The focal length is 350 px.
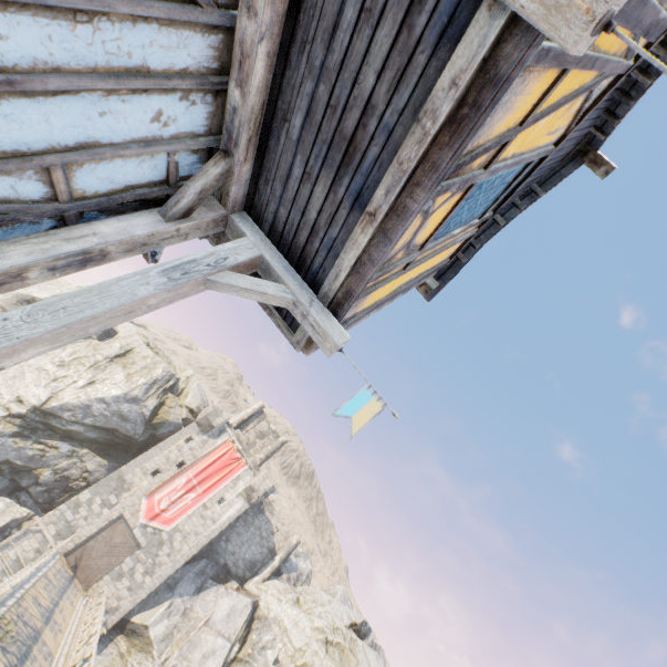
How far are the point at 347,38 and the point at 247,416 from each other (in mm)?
40155

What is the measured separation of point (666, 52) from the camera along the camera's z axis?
377 centimetres

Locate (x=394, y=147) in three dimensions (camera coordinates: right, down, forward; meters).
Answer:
(0.40, -1.23, 2.31)

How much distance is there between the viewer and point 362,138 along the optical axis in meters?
2.45

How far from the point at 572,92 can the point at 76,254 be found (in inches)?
169

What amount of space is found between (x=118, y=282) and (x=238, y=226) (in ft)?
4.21

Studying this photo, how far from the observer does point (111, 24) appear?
217 cm

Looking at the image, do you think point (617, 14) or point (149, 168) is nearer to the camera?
point (617, 14)

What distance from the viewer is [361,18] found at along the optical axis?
2092 mm

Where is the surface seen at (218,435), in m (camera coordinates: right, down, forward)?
(-10.56, 9.33, 33.08)

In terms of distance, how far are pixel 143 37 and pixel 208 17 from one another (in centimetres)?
47

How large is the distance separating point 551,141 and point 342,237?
2781 millimetres

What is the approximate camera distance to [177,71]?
263 cm

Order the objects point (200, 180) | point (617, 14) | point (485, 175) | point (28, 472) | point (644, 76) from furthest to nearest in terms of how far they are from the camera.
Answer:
point (28, 472) > point (644, 76) > point (200, 180) > point (485, 175) > point (617, 14)

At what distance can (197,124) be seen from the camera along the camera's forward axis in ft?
10.1

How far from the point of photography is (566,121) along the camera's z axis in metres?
3.54

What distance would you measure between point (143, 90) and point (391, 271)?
246 centimetres

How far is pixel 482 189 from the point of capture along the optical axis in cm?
349

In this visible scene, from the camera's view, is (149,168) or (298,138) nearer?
(298,138)

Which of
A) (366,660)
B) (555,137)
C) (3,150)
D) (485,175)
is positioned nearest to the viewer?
(3,150)

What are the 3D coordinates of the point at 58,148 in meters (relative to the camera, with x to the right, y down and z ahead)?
(-1.95, -1.32, 2.53)

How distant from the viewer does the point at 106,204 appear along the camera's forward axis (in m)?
3.08

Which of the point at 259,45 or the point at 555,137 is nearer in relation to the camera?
the point at 259,45
